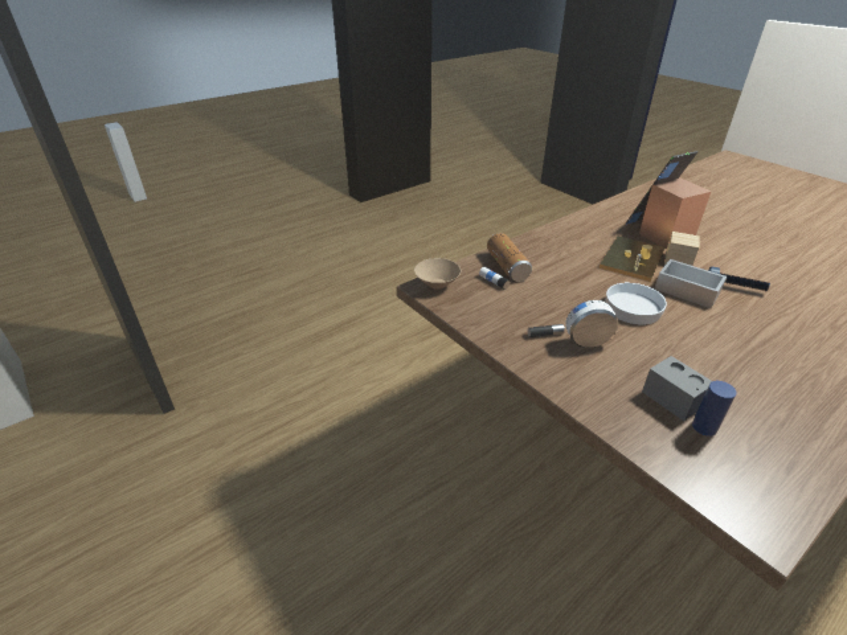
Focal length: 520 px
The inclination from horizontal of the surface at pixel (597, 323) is 90°.
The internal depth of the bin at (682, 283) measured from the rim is 3 centimetres.
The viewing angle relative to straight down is 53°.
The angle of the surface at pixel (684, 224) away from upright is 0°.
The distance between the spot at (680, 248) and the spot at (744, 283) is 14 centimetres.
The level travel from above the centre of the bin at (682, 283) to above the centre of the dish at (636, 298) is 14 centimetres.
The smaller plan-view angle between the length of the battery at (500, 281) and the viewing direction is 41°.
